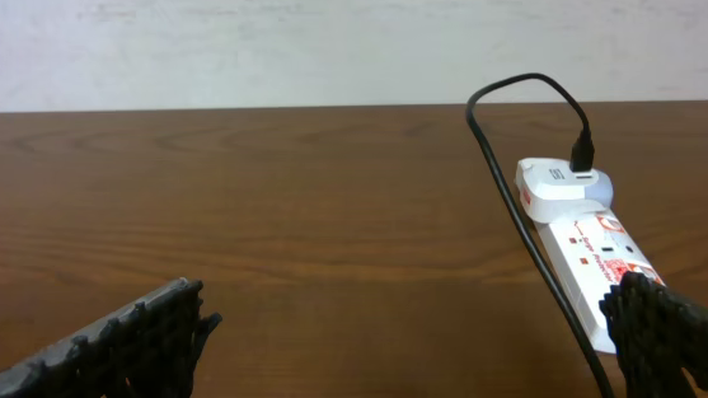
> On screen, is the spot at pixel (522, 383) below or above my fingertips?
below
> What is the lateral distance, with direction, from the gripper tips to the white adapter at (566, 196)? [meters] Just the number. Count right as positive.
+0.137
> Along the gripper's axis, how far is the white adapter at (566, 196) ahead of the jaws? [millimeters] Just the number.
225
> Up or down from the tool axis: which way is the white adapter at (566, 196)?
down
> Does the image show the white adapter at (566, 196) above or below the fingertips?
above
